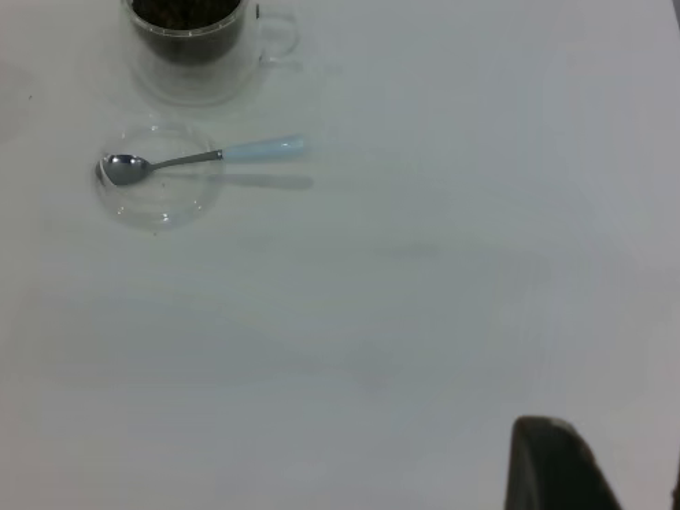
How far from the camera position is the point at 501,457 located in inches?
19.23

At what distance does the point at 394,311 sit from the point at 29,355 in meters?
0.23

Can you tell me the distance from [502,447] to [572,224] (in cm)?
16.8

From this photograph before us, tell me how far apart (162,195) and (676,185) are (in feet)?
1.17

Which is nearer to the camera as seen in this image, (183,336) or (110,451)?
(110,451)

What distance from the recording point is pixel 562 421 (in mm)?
501

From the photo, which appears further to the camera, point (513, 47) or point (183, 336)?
point (513, 47)

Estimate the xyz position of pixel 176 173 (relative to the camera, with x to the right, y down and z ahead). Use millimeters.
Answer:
(-115, -57, 578)

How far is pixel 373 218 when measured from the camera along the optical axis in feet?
1.86

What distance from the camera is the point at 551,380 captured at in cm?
51.4

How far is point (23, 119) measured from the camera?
594mm

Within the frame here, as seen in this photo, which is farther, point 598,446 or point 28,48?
point 28,48

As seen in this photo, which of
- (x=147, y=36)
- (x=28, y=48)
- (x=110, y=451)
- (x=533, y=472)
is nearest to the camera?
(x=533, y=472)

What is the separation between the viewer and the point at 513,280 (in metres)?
0.55

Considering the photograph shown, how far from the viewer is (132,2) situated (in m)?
0.58

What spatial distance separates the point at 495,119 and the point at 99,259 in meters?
0.30

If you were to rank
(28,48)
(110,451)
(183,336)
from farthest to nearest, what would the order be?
(28,48)
(183,336)
(110,451)

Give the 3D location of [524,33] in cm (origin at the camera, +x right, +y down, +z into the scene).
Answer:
(14.4, -17.4, 66.5)

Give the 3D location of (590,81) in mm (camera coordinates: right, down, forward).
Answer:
(187, -131, 642)

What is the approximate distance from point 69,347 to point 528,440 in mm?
436

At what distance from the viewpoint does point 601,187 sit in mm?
592

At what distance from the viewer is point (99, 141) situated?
588mm
